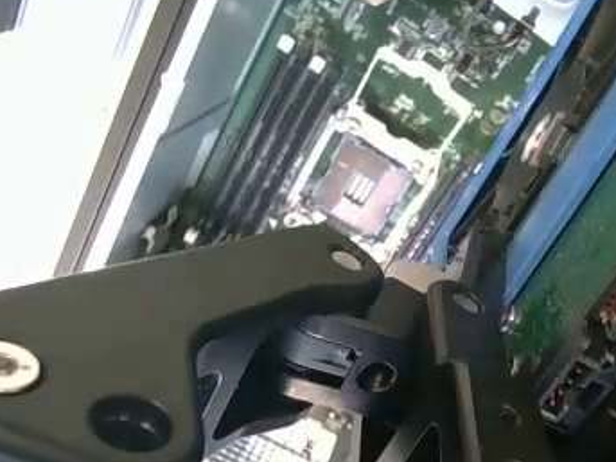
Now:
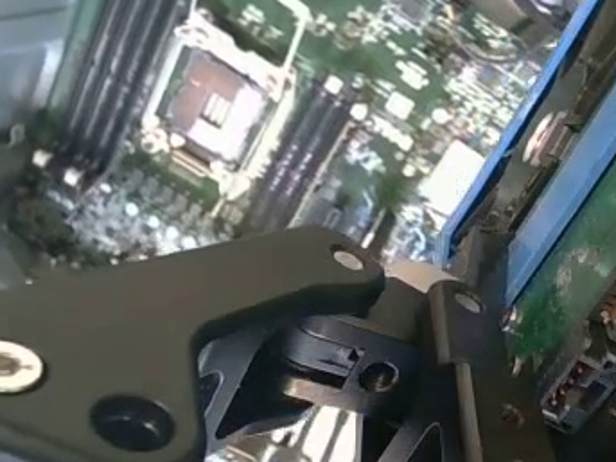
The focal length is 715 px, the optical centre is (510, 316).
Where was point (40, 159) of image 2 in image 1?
[190, 237]
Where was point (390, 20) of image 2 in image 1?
hidden
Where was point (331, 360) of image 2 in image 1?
moved
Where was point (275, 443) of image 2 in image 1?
out of view
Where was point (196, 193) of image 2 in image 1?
hidden
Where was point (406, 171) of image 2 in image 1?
hidden
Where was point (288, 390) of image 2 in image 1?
on the gripper
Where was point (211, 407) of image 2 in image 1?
on the gripper
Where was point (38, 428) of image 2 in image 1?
on the gripper
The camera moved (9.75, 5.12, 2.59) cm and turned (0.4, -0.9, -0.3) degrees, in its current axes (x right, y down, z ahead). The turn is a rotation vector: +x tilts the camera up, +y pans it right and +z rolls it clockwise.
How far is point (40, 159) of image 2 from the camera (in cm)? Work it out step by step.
Match in image 1: (190, 237)
Lens distortion: too large to triangulate
Estimated depth: about 46.8 cm
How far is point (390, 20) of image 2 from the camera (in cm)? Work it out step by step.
Match in image 1: hidden, so can't triangulate
Estimated depth: about 43.2 cm
